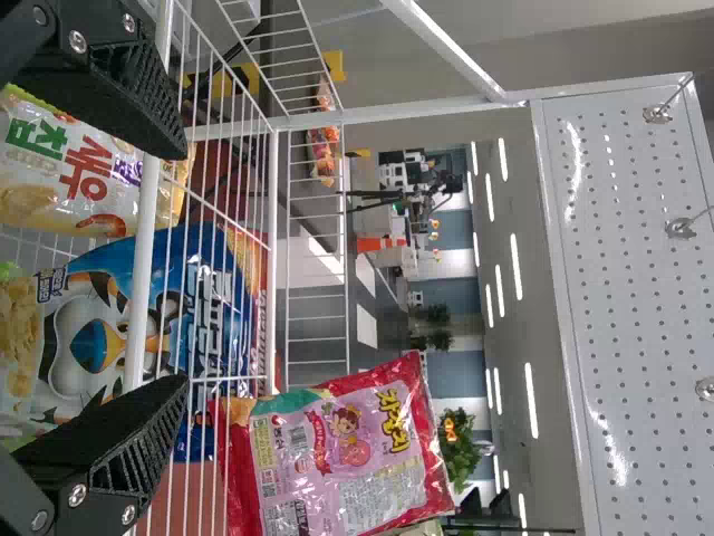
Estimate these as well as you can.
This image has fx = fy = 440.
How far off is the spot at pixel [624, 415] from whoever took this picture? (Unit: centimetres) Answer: ~44.1cm
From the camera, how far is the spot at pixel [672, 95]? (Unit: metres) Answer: ~0.521m
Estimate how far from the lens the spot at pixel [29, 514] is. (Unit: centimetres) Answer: ~8.2cm
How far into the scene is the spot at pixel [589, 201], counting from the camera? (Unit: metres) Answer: ~0.510m
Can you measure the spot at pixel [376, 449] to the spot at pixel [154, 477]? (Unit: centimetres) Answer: ~35.9cm
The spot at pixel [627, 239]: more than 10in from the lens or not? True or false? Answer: true
